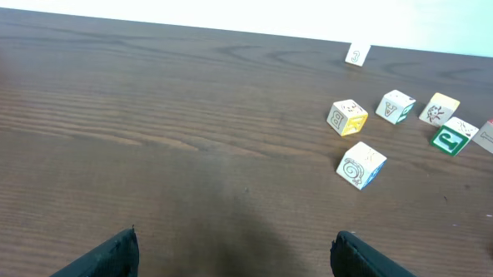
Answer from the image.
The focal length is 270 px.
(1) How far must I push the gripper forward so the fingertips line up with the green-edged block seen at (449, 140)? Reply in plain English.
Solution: The fingertips would draw level with the green-edged block seen at (449, 140) after a forward move of 21.6 centimeters.
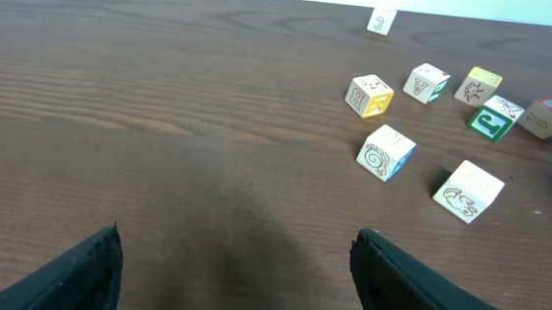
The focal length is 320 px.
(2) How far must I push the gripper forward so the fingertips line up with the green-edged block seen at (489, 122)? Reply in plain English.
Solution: The fingertips would draw level with the green-edged block seen at (489, 122) after a forward move of 21.6 centimeters.
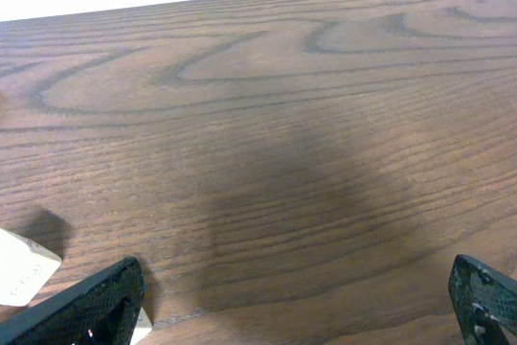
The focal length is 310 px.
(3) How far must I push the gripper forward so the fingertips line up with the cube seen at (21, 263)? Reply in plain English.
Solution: The fingertips would draw level with the cube seen at (21, 263) after a forward move of 5.4 centimeters.
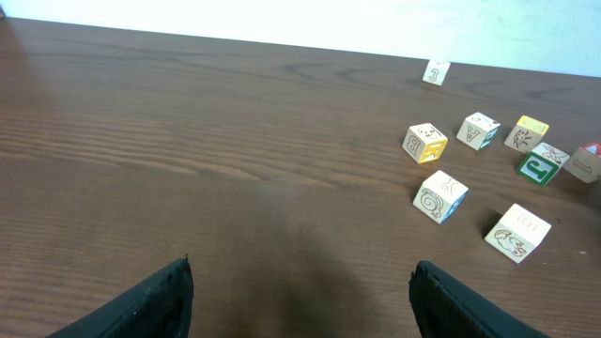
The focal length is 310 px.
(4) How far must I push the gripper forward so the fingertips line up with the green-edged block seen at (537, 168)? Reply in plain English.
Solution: The fingertips would draw level with the green-edged block seen at (537, 168) after a forward move of 21.6 centimeters.
